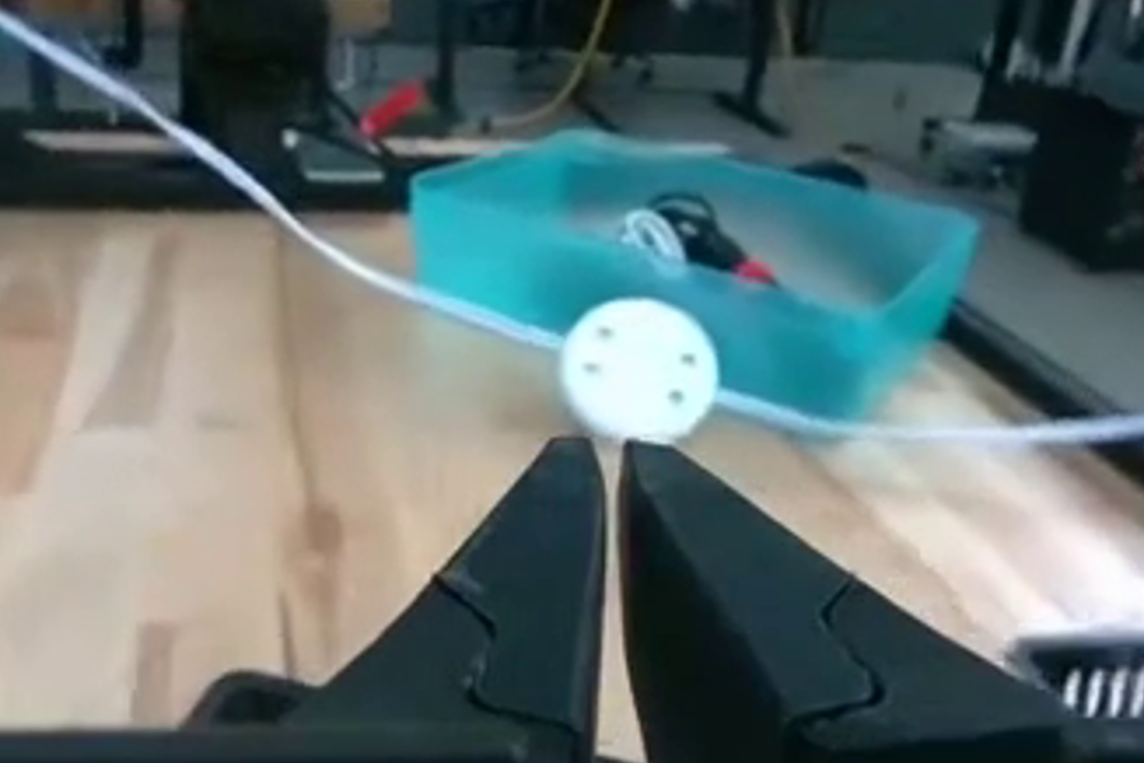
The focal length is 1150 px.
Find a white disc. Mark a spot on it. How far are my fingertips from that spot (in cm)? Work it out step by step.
Where the fingertips would meet: at (635, 502), depth ≈ 10.9 cm
White disc: at (641, 379), depth ≈ 49.2 cm
Ahead = object depth − fingertip depth = 49.2 − 10.9 = 38.3 cm
Right of the fingertips ≈ 4.0 cm
Down from the fingertips ≈ 1.2 cm
Straight-line distance = √(ahead² + right² + down²) = √(38.3² + 4.0² + 1.2²) = 38.5 cm
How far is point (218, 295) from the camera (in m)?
0.600
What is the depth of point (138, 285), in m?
0.606
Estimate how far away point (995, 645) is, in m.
0.381
